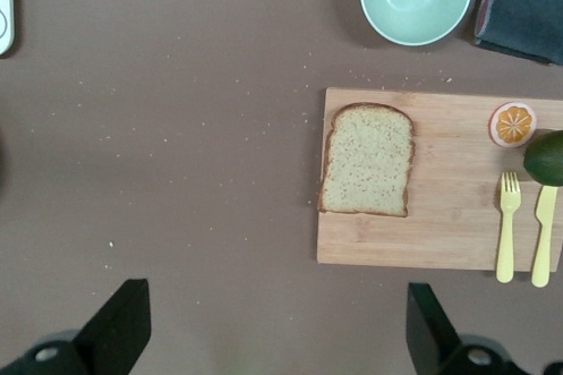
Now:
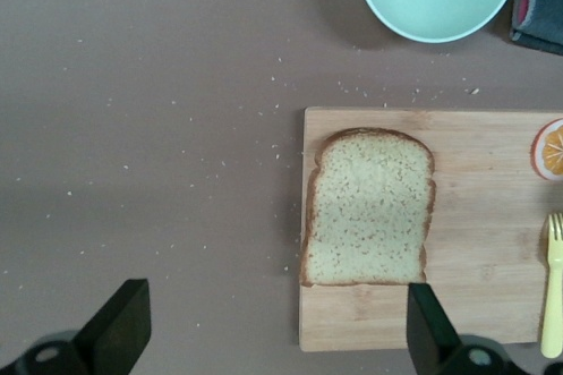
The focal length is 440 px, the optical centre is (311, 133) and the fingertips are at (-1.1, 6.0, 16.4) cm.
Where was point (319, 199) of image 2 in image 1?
[333, 150]
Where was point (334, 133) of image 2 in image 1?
[345, 105]
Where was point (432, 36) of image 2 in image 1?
[413, 41]
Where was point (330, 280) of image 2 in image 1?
[338, 208]
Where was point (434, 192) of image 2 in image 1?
[414, 149]
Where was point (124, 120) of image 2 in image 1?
[203, 92]
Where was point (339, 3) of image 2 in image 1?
[352, 17]
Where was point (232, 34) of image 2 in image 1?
[278, 36]
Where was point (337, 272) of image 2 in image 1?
[343, 203]
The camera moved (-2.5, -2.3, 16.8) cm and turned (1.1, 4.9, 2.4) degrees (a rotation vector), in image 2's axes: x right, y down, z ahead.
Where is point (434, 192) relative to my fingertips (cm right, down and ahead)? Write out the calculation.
Match in image 1: (414, 149)
Lens distortion: small
With the camera's turn undone = (414, 149) rotated by (-1.1, -4.9, -2.4) degrees = (376, 154)
Disparity in x = 376 − 434 = -58 px
Pixels from centre = 376 − 311 = 65 px
Depth = (focal length × move right − pixels from centre × move ahead) / disparity = (440 × (-2.5) − 65 × 16.8) / (-58) = (-1100 − 1092) / (-58) = -2192 / (-58) = 37.8 cm
Right of the camera = (x − centre x) × depth / focal length = (434 − 311) × 37.8 / 440 = 10.6 cm
Down from the camera = (y − centre y) × depth / focal length = (192 − 133) × 37.8 / 440 = 5.1 cm
From the fingertips = (right, down, depth) − fingertips = (10.6, 5.1, 37.8) − (-1.1, 6.0, 16.4) = (11.7, -0.9, 21.4) cm
Would closing now pinch that exact spot? no
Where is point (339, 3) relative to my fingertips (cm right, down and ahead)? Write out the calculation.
Match in image 1: (352, 17)
Lens distortion: small
With the camera's turn undone = (352, 17) rotated by (-1.1, -4.9, -2.4) degrees = (309, 26)
Disparity in x = 309 − 339 = -30 px
Pixels from centre = 309 − 311 = -2 px
Depth = (focal length × move right − pixels from centre × move ahead) / disparity = (440 × (-2.5) − (-2) × 16.8) / (-30) = (-1100 − (-33.6)) / (-30) = -1066.4 / (-30) = 35.5 cm
Right of the camera = (x − centre x) × depth / focal length = (339 − 311) × 35.5 / 440 = 2.3 cm
Down from the camera = (y − centre y) × depth / focal length = (3 − 133) × 35.5 / 440 = -10.5 cm
From the fingertips = (right, down, depth) − fingertips = (2.3, -10.5, 35.5) − (-1.1, 6.0, 16.4) = (3.4, -16.5, 19.1) cm
Would closing now pinch that exact spot? no
